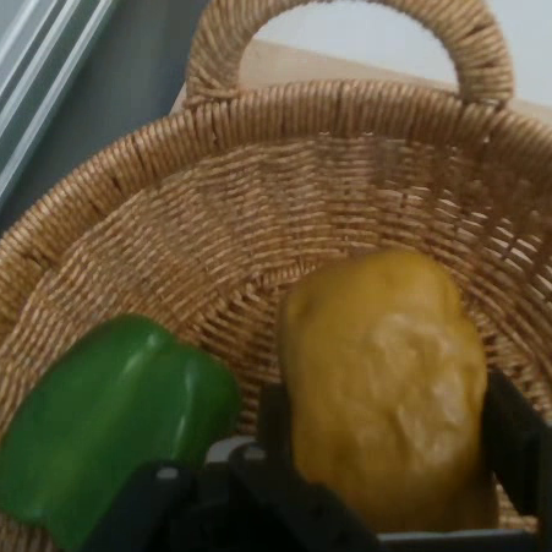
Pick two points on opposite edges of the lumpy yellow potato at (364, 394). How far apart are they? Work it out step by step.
Real size ~ 4.4 cm
Endpoints: (290, 401), (486, 385)
Size in the image = sqrt((486 - 290)**2 + (401 - 385)**2) = 197 px
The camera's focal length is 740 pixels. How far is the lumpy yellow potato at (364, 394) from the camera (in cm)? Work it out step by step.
Depth = focal length * real size / size in the image = 740 * 4.4 / 197 = 16.5 cm
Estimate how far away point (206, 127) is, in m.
0.26
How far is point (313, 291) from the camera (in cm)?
18.0
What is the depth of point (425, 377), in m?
0.16
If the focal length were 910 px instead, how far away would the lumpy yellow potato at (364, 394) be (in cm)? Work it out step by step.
Depth = focal length * real size / size in the image = 910 * 4.4 / 197 = 20.3 cm
